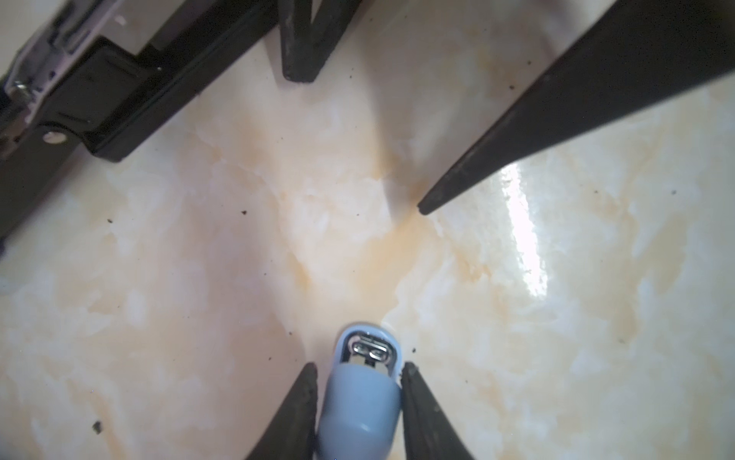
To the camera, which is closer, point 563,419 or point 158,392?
point 563,419

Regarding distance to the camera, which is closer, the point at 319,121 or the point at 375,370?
the point at 375,370

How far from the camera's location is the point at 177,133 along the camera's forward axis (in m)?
0.12

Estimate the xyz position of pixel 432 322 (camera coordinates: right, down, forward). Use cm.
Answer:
(3.3, 3.8, 11.2)

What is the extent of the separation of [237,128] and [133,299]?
9.5 centimetres

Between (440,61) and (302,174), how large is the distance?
0.231 ft

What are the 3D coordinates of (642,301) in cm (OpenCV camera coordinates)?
(11.3, 2.7, 10.2)

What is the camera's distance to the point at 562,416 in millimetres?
109

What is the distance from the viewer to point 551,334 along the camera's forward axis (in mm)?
107

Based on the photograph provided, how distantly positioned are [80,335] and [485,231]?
8.02 inches

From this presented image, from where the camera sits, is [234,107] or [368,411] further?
[234,107]

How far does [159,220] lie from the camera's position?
0.400 feet

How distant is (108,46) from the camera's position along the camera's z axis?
0.289 feet

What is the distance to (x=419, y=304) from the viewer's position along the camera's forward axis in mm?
112

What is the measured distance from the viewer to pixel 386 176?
0.356ft

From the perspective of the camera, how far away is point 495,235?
0.347 feet

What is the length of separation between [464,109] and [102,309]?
19.3cm

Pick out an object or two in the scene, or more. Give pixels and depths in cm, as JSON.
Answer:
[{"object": "small blue stapler", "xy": [358, 401], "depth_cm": 7.6}]
